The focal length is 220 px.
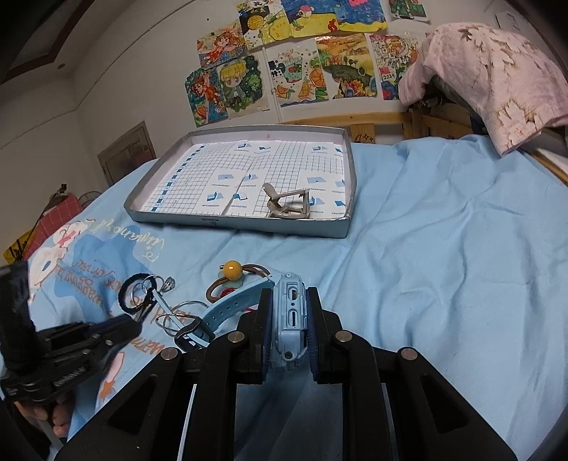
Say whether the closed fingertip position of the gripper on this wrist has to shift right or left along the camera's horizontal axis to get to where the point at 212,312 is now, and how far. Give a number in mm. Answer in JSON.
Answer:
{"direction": "left", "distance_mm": 45}

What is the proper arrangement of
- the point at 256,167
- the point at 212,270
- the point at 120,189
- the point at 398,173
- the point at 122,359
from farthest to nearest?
the point at 120,189
the point at 256,167
the point at 398,173
the point at 212,270
the point at 122,359

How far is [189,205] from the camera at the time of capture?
315 mm

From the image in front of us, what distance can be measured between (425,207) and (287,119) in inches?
41.43

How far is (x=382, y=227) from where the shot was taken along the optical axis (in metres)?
0.20

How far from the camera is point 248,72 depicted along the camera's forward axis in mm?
923

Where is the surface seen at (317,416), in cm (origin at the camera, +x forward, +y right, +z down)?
(9.2, 1.8, 9.9)

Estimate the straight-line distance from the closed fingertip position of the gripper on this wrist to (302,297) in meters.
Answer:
0.02

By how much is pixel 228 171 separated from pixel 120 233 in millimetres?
215

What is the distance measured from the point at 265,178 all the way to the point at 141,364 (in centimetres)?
29.5

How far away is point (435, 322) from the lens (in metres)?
0.11

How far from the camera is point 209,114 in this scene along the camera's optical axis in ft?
3.68

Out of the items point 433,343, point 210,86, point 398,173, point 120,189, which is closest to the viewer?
point 433,343

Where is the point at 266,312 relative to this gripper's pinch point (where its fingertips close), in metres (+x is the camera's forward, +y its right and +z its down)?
(-0.037, -0.009, -0.005)

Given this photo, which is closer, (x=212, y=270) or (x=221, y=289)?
(x=221, y=289)

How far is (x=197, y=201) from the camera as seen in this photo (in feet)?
1.04

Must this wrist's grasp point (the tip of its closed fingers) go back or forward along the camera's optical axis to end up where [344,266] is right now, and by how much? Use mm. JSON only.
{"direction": "forward", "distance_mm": 63}

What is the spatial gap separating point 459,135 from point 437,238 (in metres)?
0.64

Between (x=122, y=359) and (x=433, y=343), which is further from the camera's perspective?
(x=122, y=359)

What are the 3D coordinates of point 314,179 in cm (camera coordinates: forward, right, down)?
(32.0, 4.4, -9.0)

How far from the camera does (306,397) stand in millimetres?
103

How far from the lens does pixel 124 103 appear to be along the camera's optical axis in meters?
1.15

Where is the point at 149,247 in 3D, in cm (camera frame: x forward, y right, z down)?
(26.8, -19.2, 1.0)

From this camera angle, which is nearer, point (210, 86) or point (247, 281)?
point (247, 281)

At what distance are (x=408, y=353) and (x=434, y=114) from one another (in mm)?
969

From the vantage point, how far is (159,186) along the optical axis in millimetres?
355

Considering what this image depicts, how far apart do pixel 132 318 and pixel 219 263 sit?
117mm
